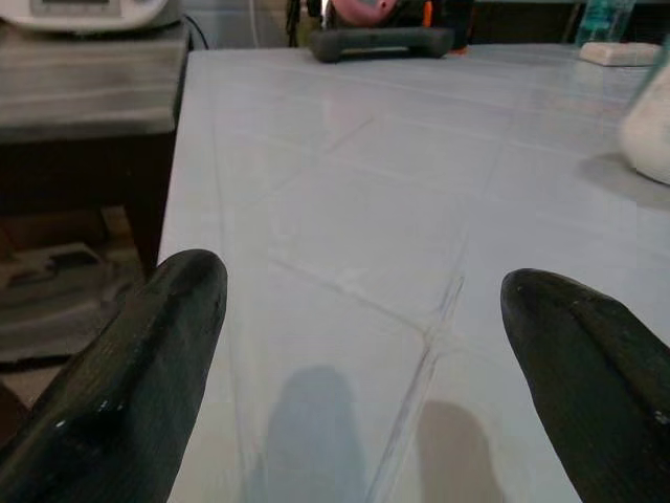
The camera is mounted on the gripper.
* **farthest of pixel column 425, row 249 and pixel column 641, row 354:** pixel column 425, row 249
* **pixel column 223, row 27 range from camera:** 95.5cm
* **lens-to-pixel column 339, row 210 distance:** 23.1cm
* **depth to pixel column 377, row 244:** 20.4cm
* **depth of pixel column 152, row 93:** 41.7cm
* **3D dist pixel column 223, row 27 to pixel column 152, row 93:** 64.5cm
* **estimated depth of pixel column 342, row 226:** 21.7cm
